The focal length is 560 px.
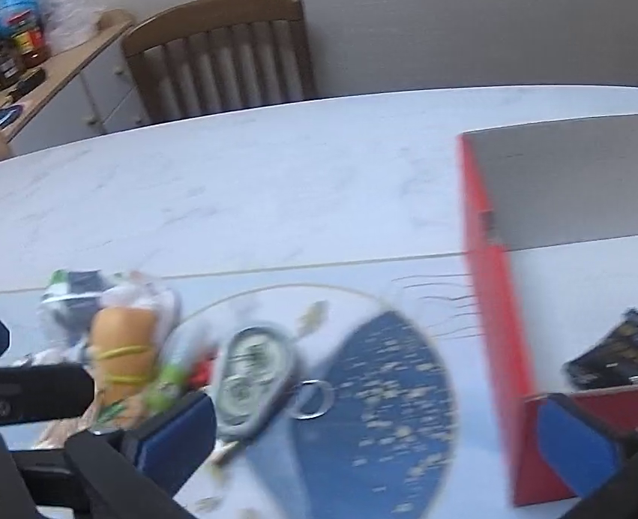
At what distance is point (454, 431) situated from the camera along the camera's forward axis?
1.002 ft

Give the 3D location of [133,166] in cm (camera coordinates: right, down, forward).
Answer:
(-22.9, -11.3, 65.2)

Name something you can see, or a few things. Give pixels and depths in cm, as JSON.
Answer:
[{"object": "blue-and-white printed mat", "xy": [384, 417], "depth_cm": 32.4}, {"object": "marble-look table", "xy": [258, 184], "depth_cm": 55.1}, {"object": "small dark packet", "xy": [627, 352], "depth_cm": 28.0}]

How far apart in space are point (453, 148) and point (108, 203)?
378 millimetres

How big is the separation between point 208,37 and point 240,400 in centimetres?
110.3

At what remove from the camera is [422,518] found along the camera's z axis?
0.885 feet

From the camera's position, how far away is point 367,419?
32.6 centimetres

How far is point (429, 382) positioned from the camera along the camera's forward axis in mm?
336

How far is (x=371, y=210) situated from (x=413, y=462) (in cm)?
24.2

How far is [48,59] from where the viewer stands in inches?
45.56

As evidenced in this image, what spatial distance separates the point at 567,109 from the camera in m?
0.544

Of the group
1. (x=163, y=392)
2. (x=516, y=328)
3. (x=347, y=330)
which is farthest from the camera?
(x=347, y=330)

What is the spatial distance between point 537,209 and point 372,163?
0.658 ft

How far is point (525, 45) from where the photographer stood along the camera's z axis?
3.923ft

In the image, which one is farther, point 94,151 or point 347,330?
point 94,151

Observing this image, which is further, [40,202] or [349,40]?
[349,40]

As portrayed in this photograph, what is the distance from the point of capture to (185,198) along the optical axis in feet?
1.852

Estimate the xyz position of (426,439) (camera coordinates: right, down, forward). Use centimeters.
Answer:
(6.1, 10.4, 30.6)
